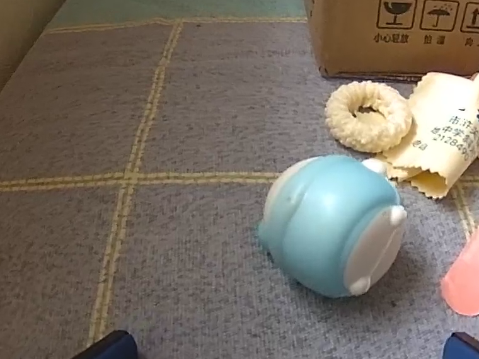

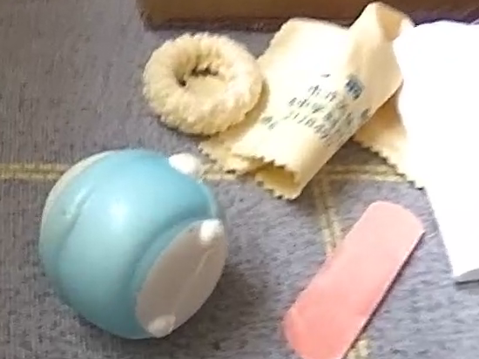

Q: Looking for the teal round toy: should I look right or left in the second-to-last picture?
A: right
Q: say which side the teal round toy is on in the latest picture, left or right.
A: left
